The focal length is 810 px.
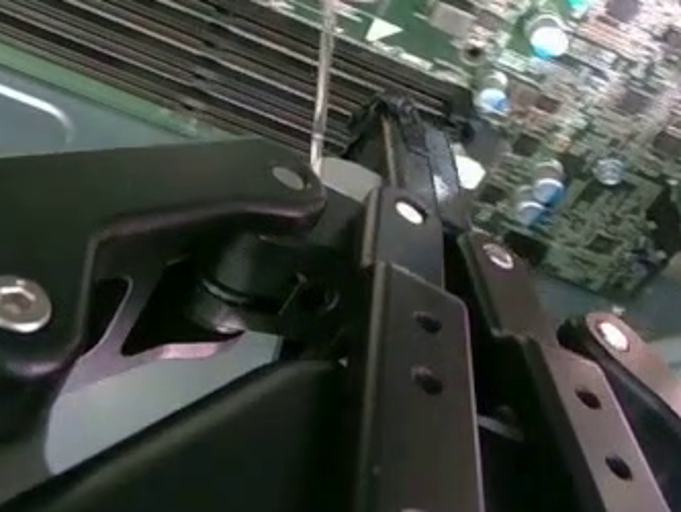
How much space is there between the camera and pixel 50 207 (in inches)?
3.42

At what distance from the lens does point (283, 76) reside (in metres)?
0.211

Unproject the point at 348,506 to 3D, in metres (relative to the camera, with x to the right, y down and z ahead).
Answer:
(0.001, 0.021, 0.068)

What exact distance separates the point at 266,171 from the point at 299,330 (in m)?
0.023

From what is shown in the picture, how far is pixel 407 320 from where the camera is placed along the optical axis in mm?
94

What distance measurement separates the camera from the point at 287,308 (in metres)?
0.115

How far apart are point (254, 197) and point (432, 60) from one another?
113 millimetres

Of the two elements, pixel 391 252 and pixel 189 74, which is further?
pixel 189 74

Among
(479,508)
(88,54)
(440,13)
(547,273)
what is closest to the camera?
(479,508)

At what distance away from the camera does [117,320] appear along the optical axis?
3.94 inches

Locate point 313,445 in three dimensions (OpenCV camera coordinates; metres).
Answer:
(-0.003, 0.019, 0.081)

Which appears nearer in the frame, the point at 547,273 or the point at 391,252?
the point at 391,252

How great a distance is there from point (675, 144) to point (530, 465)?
151 millimetres

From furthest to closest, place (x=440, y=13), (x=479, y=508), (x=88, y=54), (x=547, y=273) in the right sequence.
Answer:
1. (x=547, y=273)
2. (x=88, y=54)
3. (x=440, y=13)
4. (x=479, y=508)

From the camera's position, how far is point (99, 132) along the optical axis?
8.62 inches

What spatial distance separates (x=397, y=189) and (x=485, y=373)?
33 mm

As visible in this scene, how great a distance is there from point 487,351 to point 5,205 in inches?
2.47

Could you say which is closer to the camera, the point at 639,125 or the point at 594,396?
the point at 594,396

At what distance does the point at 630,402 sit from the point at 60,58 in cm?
16.9

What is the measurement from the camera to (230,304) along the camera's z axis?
11.2 centimetres

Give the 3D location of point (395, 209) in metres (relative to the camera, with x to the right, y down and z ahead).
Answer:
(0.008, -0.007, 0.121)

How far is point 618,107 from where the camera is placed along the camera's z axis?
8.25 inches

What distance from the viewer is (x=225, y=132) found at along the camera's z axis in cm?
22.5
